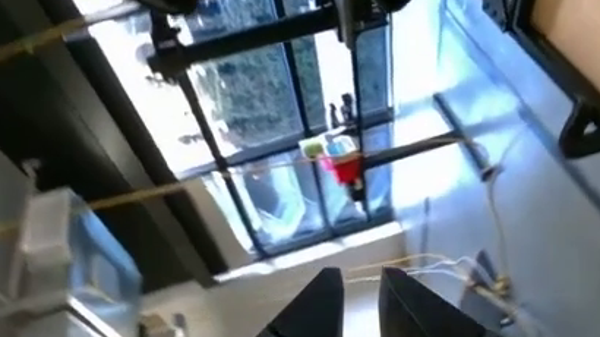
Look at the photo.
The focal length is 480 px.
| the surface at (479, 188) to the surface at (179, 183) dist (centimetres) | 241 |
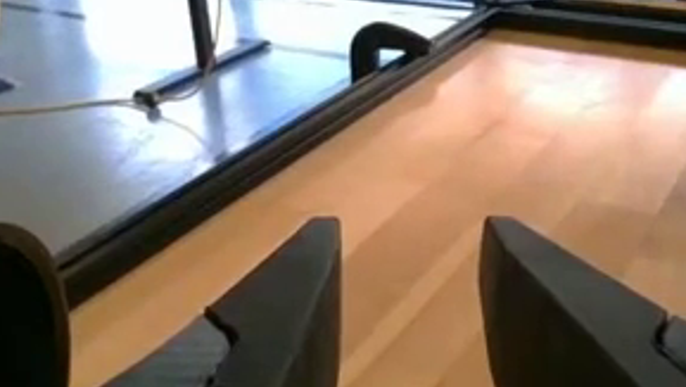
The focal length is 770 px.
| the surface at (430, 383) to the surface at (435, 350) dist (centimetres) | 2 |
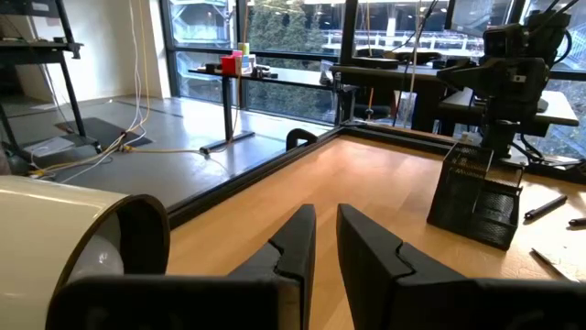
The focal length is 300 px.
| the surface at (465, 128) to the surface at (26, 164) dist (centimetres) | 314 |
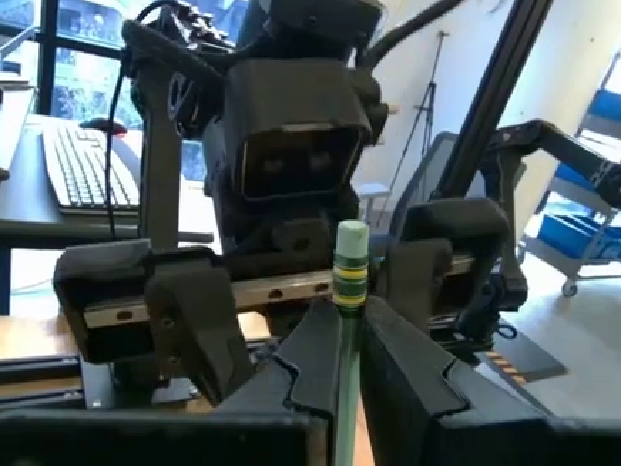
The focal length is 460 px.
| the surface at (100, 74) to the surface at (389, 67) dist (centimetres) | 187 |
